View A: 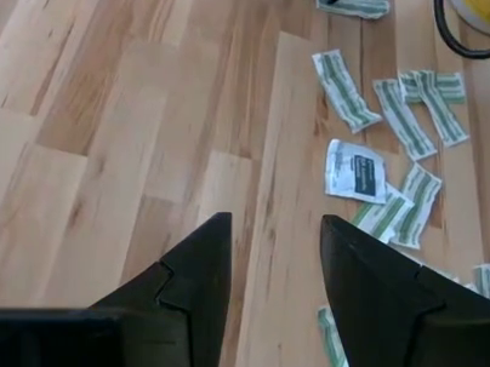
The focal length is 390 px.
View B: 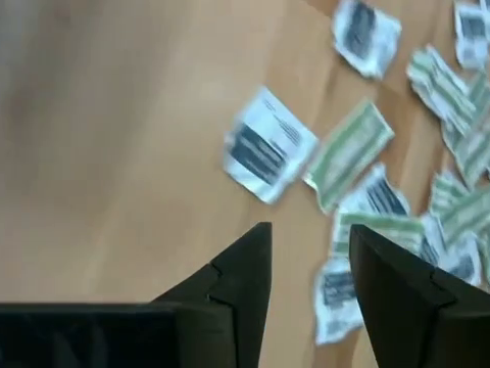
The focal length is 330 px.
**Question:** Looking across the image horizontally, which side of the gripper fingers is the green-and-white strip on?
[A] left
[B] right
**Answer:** B

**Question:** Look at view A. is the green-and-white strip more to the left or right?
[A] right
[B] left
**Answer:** A

